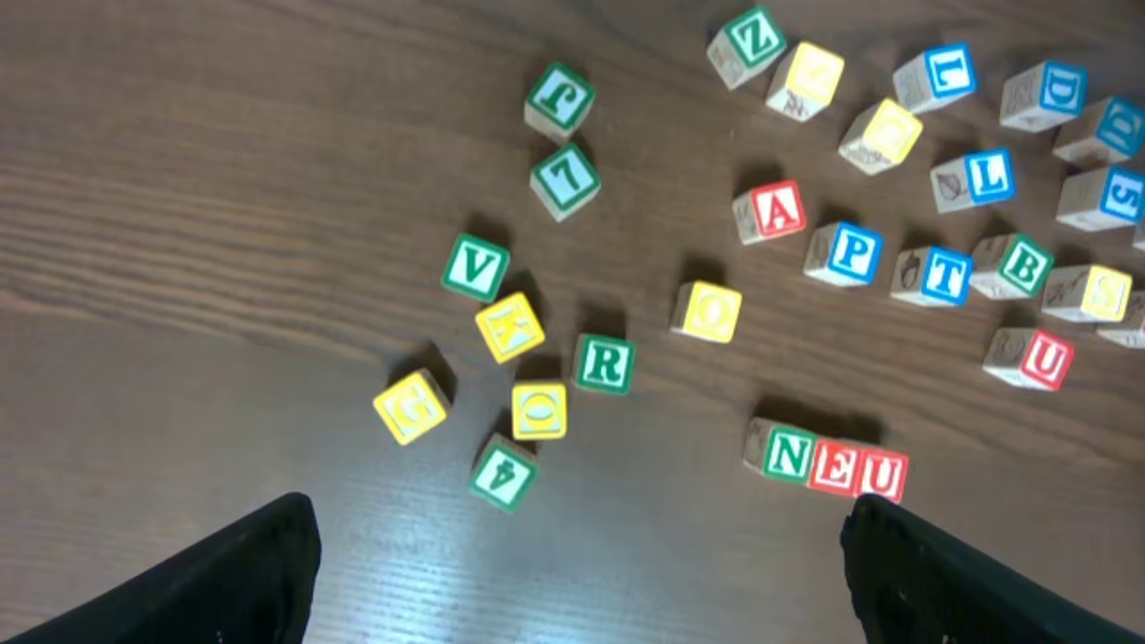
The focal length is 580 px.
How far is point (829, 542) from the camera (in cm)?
37.5
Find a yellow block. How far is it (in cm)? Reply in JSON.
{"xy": [507, 321], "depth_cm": 32.3}
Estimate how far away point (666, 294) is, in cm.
36.4
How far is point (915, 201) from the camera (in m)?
0.38
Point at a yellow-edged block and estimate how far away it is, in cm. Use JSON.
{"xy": [412, 405], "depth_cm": 31.8}
